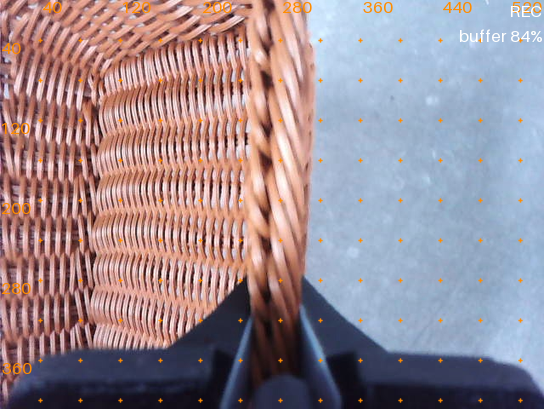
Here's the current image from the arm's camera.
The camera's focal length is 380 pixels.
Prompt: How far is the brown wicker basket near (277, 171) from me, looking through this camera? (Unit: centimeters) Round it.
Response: 9 centimeters

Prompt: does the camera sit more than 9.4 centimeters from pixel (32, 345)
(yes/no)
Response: yes

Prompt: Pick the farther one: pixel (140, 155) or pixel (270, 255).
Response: pixel (140, 155)

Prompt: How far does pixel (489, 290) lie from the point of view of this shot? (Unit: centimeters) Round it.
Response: 34 centimeters

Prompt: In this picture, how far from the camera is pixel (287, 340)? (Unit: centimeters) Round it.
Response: 9 centimeters

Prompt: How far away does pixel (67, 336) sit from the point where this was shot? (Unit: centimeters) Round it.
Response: 22 centimeters

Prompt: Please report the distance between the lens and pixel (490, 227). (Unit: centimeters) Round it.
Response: 36 centimeters

